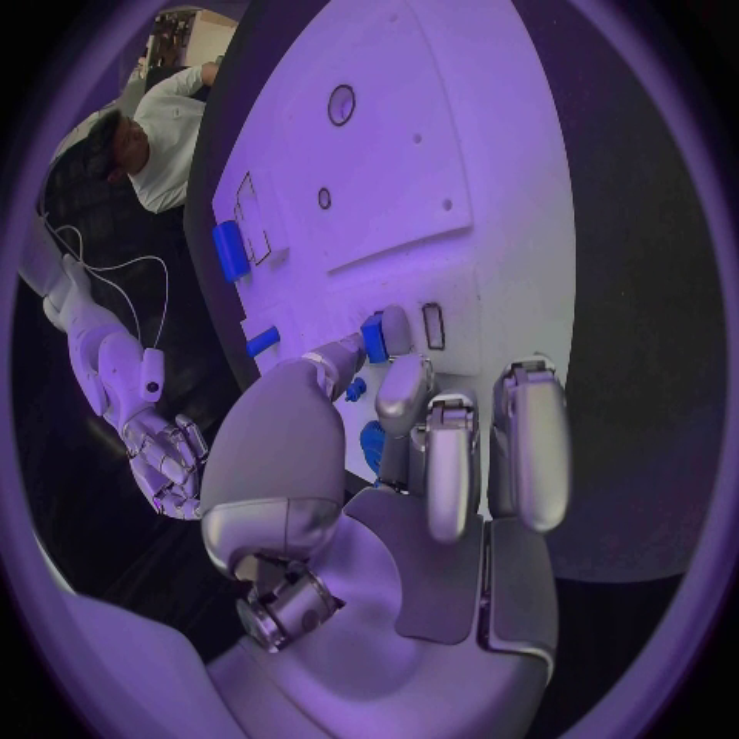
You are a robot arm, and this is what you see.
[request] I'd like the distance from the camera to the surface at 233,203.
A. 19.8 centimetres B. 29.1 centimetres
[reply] A. 19.8 centimetres
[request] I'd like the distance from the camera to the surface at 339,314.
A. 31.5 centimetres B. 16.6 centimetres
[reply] B. 16.6 centimetres
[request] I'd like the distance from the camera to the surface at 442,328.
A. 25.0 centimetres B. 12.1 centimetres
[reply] B. 12.1 centimetres
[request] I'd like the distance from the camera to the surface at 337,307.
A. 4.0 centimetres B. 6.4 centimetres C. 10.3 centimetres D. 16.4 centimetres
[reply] D. 16.4 centimetres
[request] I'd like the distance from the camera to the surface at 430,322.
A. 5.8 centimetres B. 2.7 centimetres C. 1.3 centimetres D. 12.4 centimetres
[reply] D. 12.4 centimetres
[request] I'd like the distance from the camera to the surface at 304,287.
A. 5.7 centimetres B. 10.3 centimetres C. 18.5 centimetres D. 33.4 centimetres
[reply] C. 18.5 centimetres
